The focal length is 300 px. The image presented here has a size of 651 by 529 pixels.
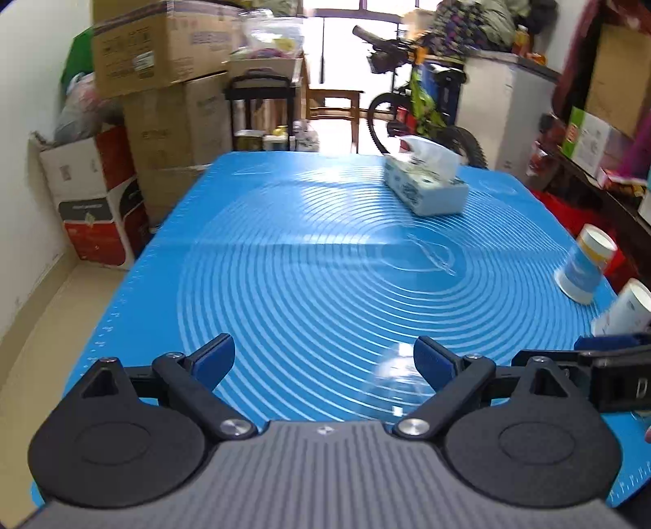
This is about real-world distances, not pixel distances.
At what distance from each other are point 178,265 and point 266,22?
0.79 m

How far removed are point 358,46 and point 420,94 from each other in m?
1.85

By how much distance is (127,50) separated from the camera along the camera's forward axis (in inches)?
18.64

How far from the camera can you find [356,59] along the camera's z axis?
244.5cm

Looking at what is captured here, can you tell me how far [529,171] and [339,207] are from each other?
121.4 cm

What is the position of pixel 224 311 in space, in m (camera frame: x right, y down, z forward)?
(-0.098, 0.043, 0.276)

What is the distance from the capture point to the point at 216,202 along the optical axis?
437 millimetres

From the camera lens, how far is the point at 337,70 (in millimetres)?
2535

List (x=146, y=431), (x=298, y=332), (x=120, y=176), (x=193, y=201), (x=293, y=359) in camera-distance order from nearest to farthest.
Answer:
(x=146, y=431), (x=293, y=359), (x=298, y=332), (x=193, y=201), (x=120, y=176)

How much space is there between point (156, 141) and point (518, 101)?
4.835 ft

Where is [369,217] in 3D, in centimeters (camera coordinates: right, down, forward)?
(5.9, -6.8, 41.5)

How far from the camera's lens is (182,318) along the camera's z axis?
0.27m

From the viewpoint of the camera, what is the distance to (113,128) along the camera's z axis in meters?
0.69

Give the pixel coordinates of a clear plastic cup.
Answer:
(393, 385)

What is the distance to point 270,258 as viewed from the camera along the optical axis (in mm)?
337

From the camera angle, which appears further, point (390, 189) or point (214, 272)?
point (390, 189)

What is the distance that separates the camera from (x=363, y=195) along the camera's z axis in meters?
0.46

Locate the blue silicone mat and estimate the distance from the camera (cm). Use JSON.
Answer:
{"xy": [285, 265], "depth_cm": 33.1}

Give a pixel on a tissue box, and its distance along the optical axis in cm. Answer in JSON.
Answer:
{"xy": [427, 191], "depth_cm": 39.6}
